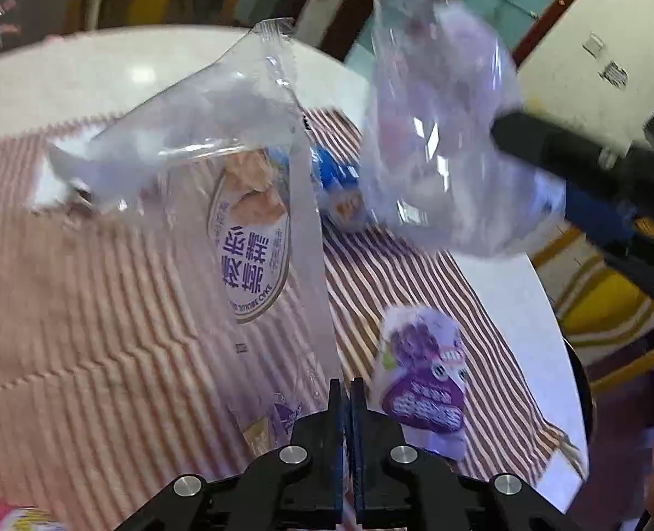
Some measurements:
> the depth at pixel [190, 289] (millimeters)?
It's 191 mm away.
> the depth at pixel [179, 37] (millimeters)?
It's 418 mm away.
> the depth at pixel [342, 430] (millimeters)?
It's 87 mm away.
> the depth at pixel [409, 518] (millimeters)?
It's 57 mm away.
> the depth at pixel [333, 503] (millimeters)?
It's 60 mm away.
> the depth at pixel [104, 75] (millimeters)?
It's 296 mm away.
